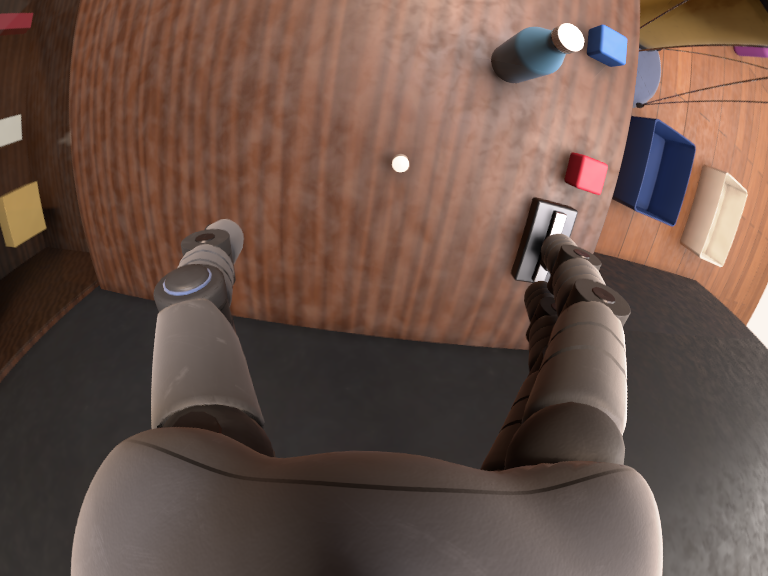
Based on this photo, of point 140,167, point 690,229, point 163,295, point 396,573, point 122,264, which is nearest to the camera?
point 396,573

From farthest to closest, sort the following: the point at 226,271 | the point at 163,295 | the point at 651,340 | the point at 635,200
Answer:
the point at 635,200, the point at 651,340, the point at 226,271, the point at 163,295

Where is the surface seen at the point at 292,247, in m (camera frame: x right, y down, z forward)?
(-0.174, -0.077, 0.553)

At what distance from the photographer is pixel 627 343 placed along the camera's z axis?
707mm

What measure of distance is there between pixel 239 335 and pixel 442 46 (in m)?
0.668

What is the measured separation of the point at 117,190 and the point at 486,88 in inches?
31.62

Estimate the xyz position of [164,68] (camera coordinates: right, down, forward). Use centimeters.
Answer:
(-42.5, -42.5, 36.2)

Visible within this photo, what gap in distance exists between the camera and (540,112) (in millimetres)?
401

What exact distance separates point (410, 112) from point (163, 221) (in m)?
0.554

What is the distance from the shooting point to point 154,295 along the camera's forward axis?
0.080m

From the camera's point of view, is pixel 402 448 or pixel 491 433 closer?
pixel 402 448

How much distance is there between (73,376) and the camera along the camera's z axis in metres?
0.375

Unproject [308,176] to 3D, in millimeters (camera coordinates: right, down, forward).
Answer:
(-130, -191, 483)

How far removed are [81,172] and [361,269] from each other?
2.606 ft

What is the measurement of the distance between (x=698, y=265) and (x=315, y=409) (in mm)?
2719

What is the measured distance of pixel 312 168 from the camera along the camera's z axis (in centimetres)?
47.6

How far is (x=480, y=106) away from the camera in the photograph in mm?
408

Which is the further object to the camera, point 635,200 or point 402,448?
point 635,200

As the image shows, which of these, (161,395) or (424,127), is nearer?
(161,395)

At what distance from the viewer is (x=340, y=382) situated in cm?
52.7

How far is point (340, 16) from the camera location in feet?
1.111

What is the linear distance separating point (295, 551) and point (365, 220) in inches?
20.55

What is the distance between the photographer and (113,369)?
42.9cm
